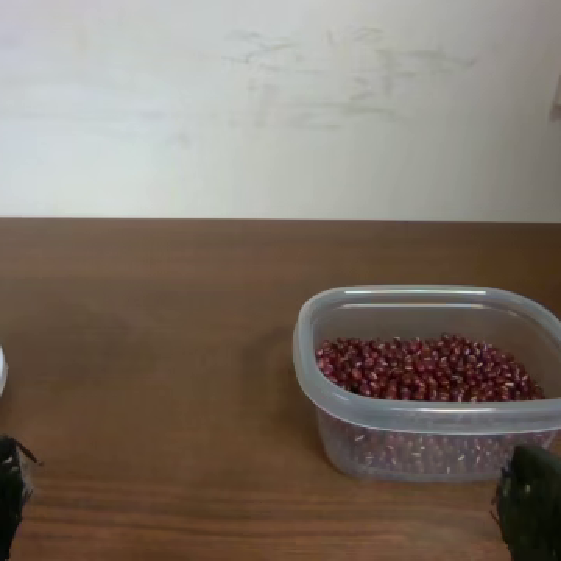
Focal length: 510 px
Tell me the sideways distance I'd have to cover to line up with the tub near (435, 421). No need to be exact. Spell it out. right by eight centimetres
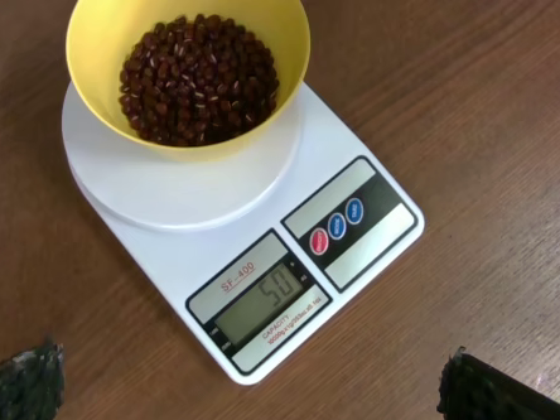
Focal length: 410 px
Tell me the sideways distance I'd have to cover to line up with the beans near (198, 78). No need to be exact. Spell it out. left by three centimetres
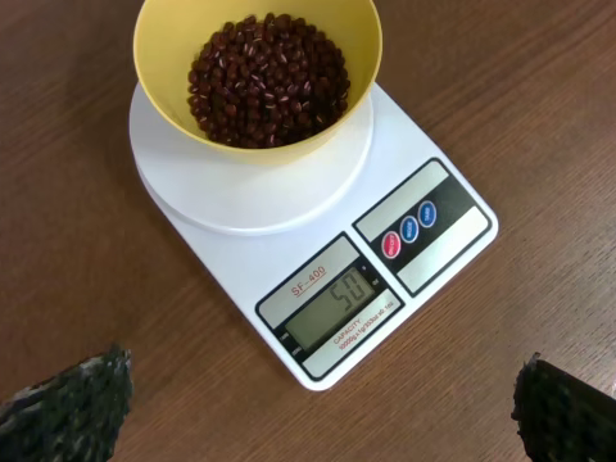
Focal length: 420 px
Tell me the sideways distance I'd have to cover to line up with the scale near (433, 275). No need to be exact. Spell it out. right by six centimetres
